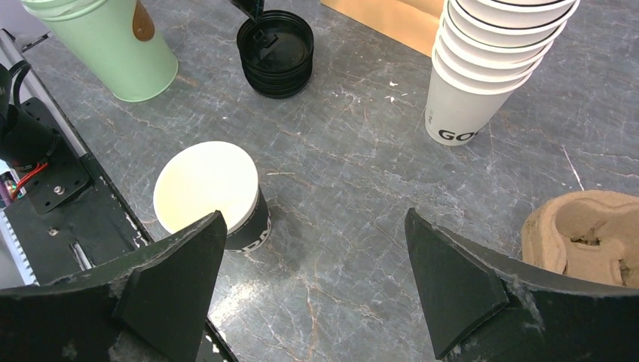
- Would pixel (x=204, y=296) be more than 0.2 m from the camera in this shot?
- nope
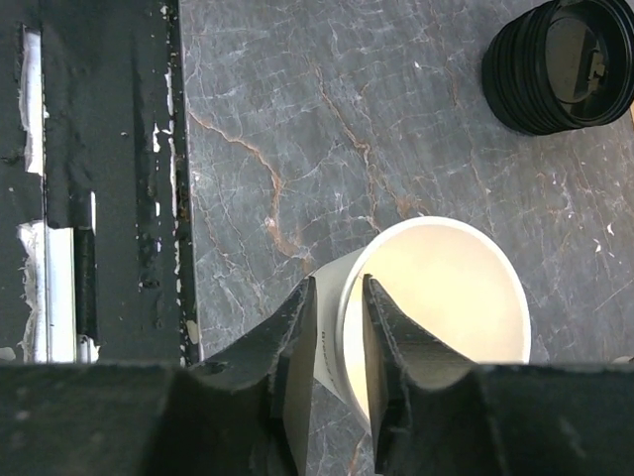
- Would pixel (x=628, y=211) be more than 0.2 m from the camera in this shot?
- yep
